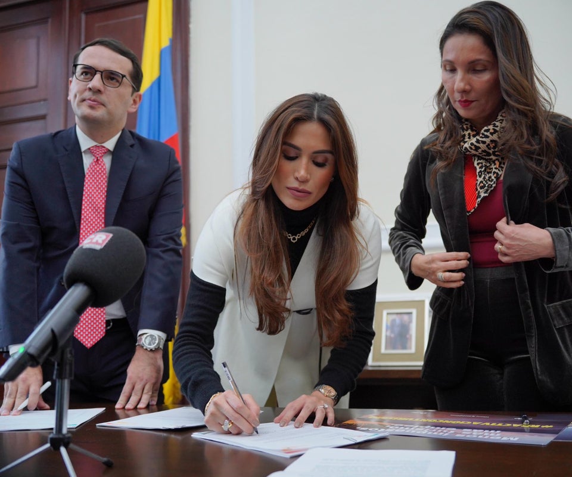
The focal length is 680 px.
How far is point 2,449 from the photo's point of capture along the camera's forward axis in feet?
3.87

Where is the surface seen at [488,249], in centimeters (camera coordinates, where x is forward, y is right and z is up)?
(170, 50, -3)

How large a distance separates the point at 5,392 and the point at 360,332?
922 mm

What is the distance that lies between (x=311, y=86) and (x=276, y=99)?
216 millimetres

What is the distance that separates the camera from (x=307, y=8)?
395 cm

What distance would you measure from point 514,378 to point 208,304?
0.75m

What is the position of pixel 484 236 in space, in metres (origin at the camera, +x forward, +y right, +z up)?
(1.71, 0.50, 0.01)

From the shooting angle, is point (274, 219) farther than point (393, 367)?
No

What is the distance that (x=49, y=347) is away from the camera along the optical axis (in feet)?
2.51

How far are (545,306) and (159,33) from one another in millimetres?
3220

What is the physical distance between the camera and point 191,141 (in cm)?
415

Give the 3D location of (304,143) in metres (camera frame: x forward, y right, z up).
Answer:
(1.69, 0.05, 0.23)

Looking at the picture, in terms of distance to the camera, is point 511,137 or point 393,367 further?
point 393,367

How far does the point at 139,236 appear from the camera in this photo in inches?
81.7

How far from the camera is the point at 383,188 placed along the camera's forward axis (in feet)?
12.0

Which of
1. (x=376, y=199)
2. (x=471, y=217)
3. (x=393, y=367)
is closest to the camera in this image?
(x=471, y=217)

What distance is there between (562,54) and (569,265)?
7.10ft

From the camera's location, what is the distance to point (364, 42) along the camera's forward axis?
379 centimetres

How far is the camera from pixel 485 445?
3.55ft

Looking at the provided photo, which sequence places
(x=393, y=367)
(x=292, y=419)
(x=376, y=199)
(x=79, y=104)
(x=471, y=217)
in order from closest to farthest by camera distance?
(x=292, y=419) → (x=471, y=217) → (x=79, y=104) → (x=393, y=367) → (x=376, y=199)

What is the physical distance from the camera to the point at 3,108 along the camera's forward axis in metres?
4.66

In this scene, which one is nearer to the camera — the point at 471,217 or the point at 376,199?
the point at 471,217

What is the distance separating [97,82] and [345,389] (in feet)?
4.07
